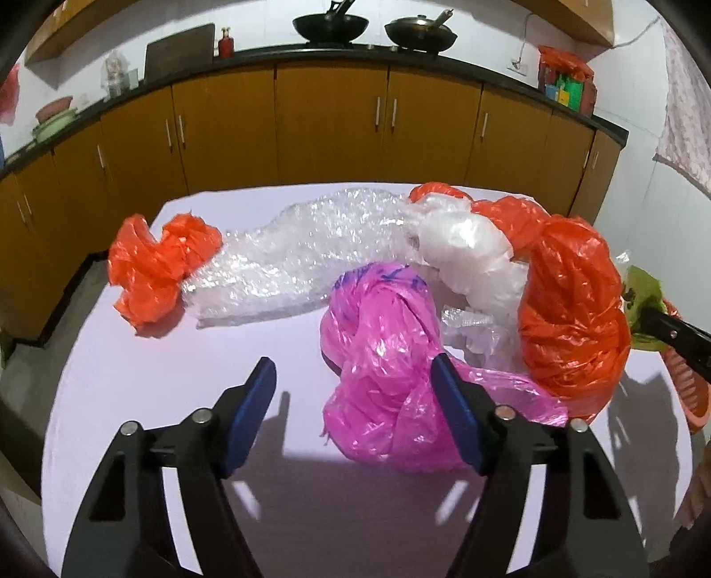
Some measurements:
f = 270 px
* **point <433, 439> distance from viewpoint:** 3.9 inches.
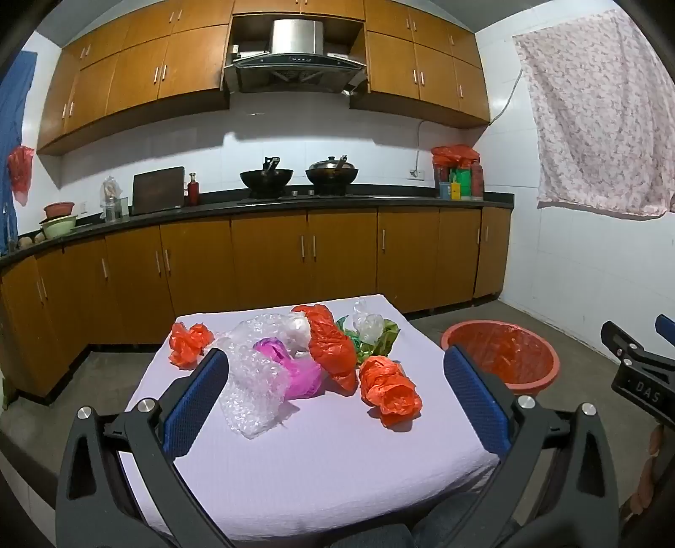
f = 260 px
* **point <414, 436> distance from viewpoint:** 10.8 inches.
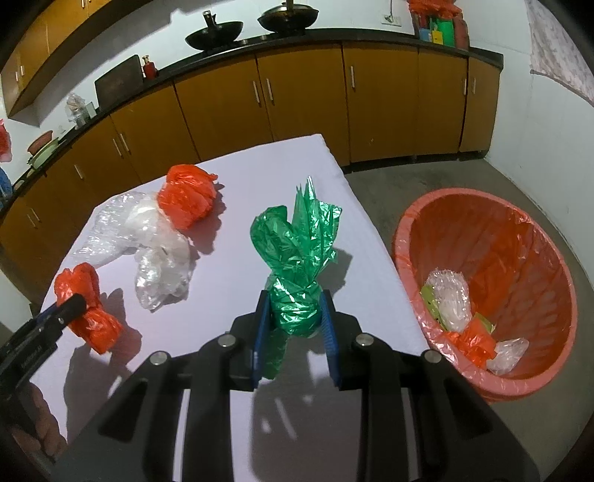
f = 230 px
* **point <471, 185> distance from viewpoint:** 39.5 inches.
